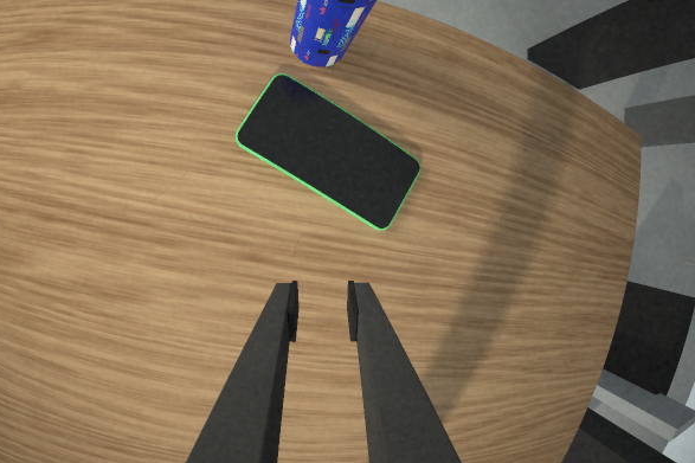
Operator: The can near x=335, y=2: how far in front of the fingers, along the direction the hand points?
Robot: I'd say 12.2 centimetres.
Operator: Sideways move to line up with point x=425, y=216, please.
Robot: Best guess: 10.0 centimetres to the right.
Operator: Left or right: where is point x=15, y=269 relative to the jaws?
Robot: For point x=15, y=269, it's left.
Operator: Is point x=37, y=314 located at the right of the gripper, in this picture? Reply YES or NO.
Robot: NO
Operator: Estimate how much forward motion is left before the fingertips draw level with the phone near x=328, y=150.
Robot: Estimated 19.9 centimetres.
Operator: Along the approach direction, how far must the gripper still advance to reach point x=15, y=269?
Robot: Roughly 12.2 centimetres.
